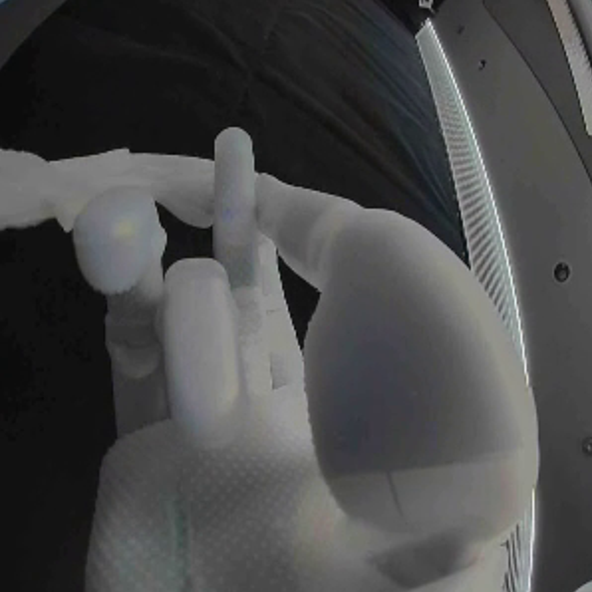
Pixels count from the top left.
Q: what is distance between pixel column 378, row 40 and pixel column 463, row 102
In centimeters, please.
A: Straight line: 73.4 cm.
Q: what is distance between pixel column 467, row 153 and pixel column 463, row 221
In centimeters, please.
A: Straight line: 40.1 cm.
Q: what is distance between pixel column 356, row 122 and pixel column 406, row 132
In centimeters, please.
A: Straight line: 45.9 cm.
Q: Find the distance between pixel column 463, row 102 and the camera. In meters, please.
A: About 1.491 m from the camera.
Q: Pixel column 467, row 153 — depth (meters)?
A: I'd say 1.404 m.
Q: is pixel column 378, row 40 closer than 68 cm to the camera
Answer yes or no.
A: no
